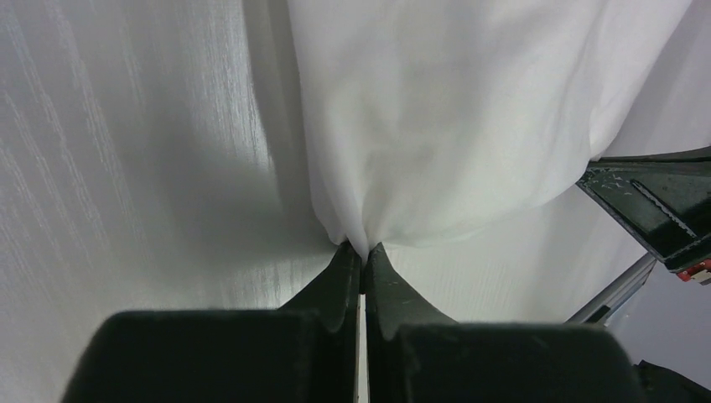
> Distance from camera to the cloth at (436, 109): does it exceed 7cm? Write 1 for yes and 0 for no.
1
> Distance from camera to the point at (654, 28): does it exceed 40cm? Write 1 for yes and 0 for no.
0
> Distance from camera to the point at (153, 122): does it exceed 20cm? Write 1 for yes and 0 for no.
0
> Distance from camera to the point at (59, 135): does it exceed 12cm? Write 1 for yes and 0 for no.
0
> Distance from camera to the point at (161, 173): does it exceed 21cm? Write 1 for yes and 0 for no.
0
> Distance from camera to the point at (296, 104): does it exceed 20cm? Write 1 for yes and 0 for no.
0
